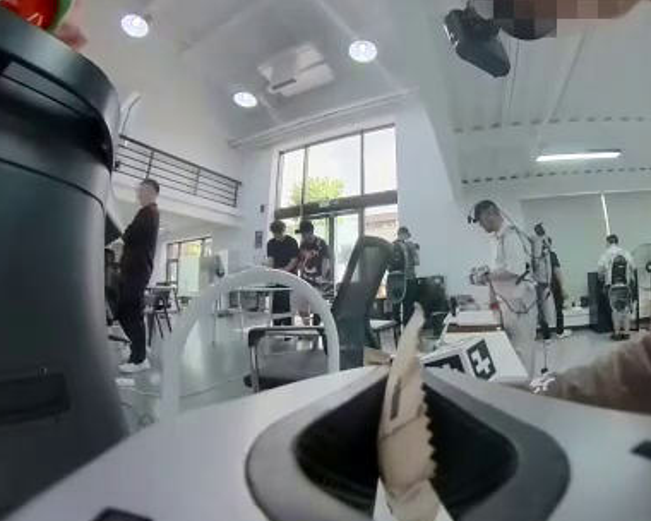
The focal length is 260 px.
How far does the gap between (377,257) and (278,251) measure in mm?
2866

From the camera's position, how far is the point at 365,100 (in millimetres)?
4938

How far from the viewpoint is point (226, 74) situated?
553.1 cm

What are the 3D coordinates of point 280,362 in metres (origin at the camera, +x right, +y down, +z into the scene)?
(-0.233, 0.496, 1.268)

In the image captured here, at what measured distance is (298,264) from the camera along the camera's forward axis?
371.4cm

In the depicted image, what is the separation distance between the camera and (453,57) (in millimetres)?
1555

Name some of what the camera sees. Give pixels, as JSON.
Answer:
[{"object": "pale wooden toothbrush", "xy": [406, 432]}]

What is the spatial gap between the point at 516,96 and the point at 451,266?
3.066 m

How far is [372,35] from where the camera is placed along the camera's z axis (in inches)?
149.25

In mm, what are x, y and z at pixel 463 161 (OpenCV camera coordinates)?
(2083, -1548, 3439)

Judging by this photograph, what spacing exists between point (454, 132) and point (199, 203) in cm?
580.0

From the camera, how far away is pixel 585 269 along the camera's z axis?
10.264 feet

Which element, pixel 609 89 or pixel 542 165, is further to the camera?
pixel 542 165

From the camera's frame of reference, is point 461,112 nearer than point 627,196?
Yes

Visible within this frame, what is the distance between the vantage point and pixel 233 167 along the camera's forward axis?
278.01 inches

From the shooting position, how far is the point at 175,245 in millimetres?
7626

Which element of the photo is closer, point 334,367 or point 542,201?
point 334,367

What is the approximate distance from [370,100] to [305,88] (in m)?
1.637
